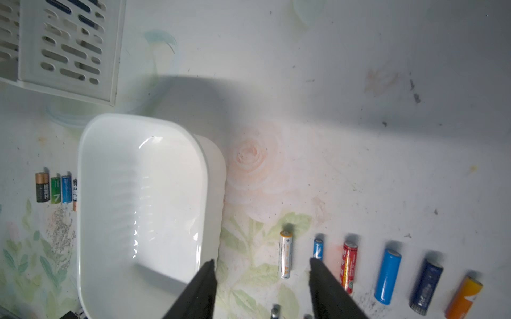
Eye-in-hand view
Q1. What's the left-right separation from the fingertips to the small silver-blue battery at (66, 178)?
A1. Roughly 0.332 m left.

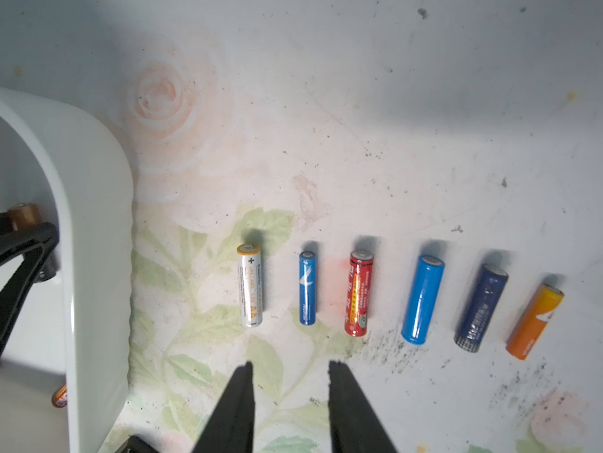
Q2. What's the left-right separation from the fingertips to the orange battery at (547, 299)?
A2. Roughly 0.144 m right.

